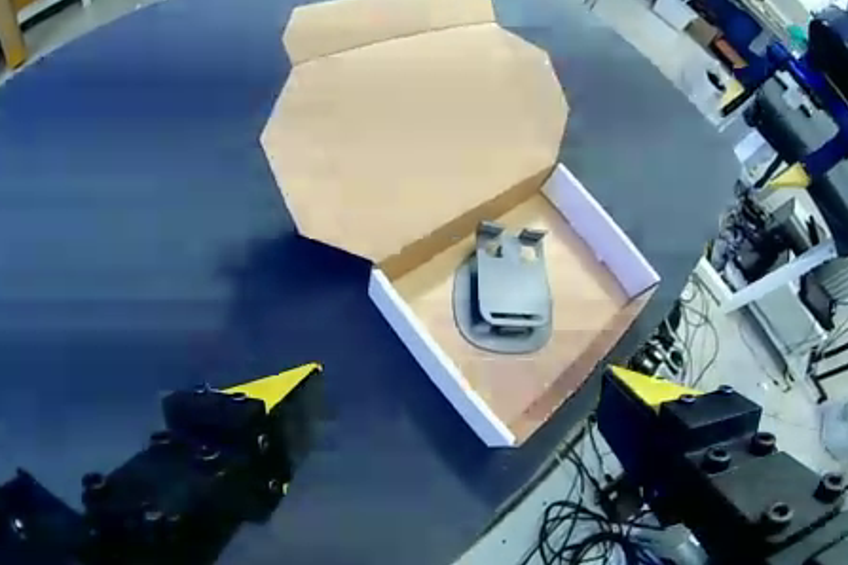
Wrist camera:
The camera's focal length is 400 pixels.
Operator: If a claw at its widest opening fit the box at x=416, y=124 with no room to spare, could it pick up the grey metal phone stand at x=501, y=285?
Robot: yes
Operator: If one were laid flat on top of the other, which could completely hide the other from above, the grey metal phone stand at x=501, y=285 or the box at x=416, y=124?
Robot: the box
